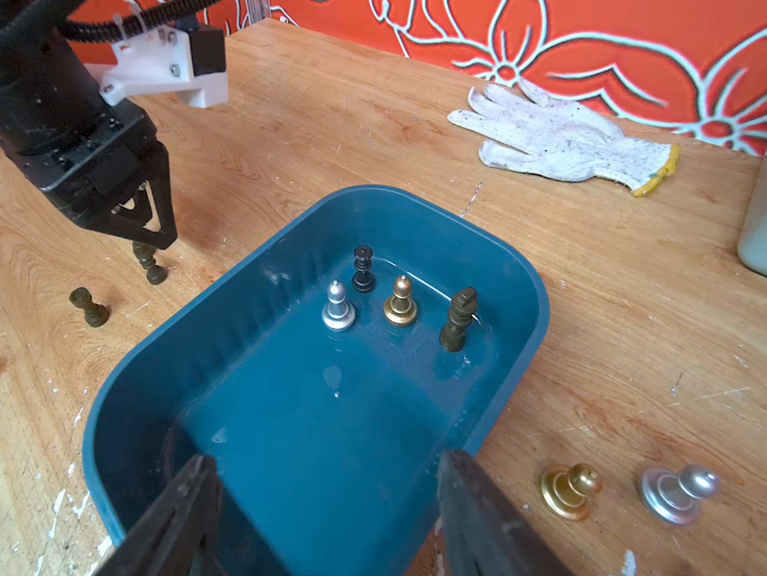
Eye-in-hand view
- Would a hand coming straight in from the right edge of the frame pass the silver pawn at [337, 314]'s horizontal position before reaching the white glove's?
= no
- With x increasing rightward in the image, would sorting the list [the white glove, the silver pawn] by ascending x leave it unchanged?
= no
